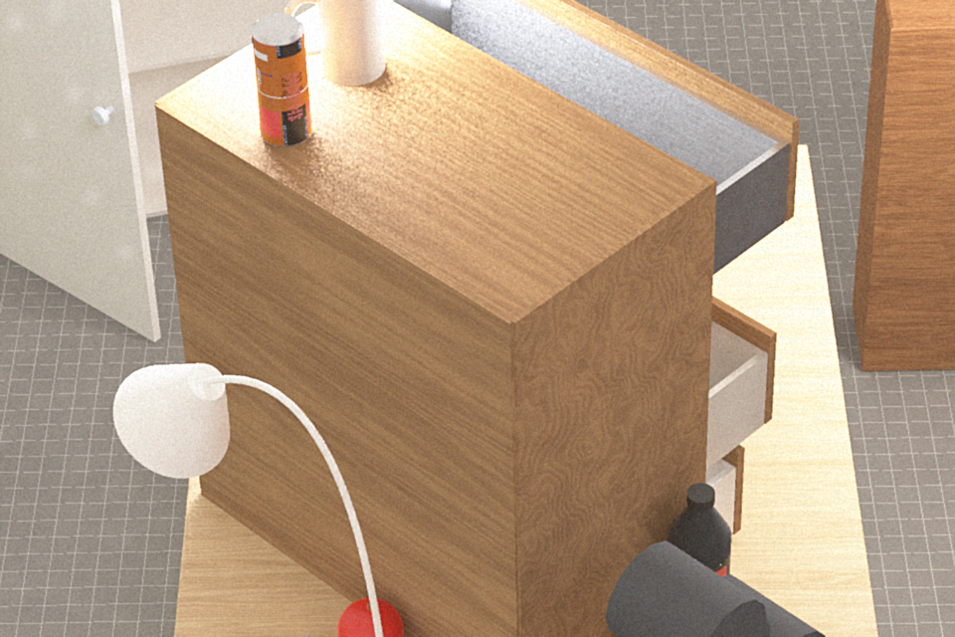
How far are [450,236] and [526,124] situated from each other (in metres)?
0.192

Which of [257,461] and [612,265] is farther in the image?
[257,461]

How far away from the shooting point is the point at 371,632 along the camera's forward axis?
10.493 feet

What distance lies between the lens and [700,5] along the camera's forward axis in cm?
525.3

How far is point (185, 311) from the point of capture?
10.660 feet

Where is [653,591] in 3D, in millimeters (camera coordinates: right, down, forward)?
(170, 264, 2884)

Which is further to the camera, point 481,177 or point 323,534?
point 323,534

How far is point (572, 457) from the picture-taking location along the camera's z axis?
2.997 metres

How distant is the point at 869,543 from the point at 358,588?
3.896 feet

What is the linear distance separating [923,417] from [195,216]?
1.649 meters

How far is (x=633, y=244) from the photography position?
289.6 cm

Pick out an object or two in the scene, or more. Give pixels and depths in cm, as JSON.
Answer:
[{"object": "can", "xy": [282, 80], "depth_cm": 295.4}]

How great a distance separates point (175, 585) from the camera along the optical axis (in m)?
4.220

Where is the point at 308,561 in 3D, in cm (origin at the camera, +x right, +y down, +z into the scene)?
(-18.9, 27.2, 333.7)

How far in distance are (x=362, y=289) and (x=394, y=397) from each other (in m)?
0.129

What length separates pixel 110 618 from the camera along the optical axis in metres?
4.175

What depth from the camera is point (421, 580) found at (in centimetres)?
317.4

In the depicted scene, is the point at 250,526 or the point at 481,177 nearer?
the point at 481,177
